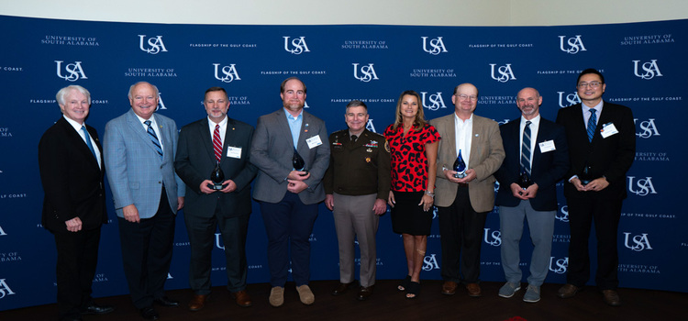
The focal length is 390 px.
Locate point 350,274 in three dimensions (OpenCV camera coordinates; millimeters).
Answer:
(64, 1055, 3611)

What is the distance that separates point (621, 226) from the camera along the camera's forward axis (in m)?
3.84

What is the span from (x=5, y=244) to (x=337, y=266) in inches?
117

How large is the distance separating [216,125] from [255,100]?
73 cm

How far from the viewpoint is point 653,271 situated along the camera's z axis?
12.4 feet

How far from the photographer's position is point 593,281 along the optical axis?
3.83m

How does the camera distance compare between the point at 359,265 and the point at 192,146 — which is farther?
the point at 359,265

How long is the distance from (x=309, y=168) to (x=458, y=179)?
1.27 meters

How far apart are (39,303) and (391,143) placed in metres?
3.44

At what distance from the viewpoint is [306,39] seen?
3.91 metres

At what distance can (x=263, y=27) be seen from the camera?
3.87 metres

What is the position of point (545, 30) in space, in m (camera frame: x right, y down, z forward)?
(2.03, -1.31, 3.93)

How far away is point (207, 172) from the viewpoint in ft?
10.4

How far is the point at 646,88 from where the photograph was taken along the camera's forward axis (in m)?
3.71

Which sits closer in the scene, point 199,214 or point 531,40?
point 199,214

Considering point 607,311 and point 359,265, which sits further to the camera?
point 359,265

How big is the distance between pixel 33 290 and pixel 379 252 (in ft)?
10.5

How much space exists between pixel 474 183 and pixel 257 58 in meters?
2.38

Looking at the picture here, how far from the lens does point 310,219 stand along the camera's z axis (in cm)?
340

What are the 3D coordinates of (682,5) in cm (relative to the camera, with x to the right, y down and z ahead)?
(351, -161, 405)

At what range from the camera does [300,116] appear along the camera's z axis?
3410 mm
